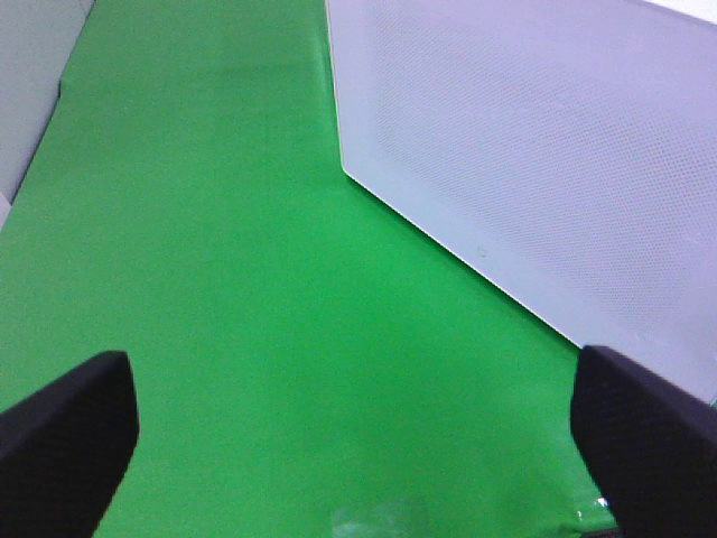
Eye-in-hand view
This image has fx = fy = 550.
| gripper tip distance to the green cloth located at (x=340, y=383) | 29.7cm |
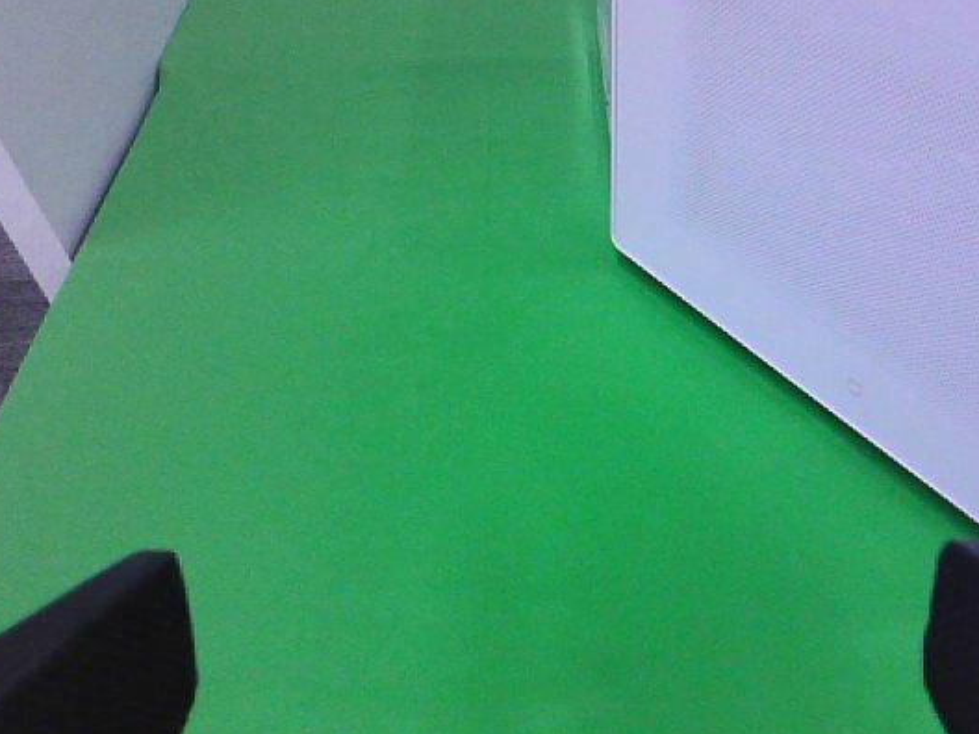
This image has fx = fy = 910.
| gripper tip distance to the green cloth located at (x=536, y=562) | 30.1cm |
